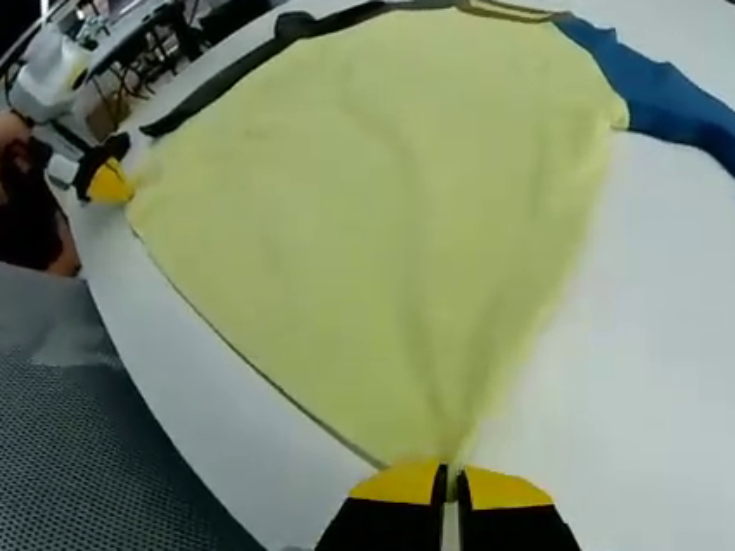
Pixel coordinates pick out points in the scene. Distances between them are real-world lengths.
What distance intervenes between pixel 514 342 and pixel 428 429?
4.9 centimetres

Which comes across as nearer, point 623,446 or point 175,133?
point 623,446

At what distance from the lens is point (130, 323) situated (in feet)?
0.696

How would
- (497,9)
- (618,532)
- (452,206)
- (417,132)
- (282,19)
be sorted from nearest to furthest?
(618,532), (452,206), (417,132), (497,9), (282,19)

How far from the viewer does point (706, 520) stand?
7.2cm

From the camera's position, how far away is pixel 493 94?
0.723 feet

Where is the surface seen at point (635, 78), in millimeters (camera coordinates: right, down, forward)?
(202, -167, 203)

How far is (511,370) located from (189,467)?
162 millimetres

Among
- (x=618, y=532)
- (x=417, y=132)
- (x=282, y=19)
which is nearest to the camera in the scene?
(x=618, y=532)

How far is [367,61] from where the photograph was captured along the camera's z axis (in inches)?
11.27

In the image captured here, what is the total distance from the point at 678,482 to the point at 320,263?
194 millimetres

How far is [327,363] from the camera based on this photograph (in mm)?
157

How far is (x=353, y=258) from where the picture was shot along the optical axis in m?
0.180

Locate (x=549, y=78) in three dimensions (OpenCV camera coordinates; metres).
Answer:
(0.125, -0.151, 0.218)

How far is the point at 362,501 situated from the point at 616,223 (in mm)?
169

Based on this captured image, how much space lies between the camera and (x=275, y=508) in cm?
13.1

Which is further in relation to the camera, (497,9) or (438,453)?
(497,9)

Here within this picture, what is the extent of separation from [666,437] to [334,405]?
141 millimetres

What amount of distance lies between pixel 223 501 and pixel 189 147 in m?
0.292

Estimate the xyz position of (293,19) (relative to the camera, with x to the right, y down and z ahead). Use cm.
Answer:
(-10.6, -30.6, 35.6)

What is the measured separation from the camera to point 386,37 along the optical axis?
30.8 centimetres

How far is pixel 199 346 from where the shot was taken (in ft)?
0.603
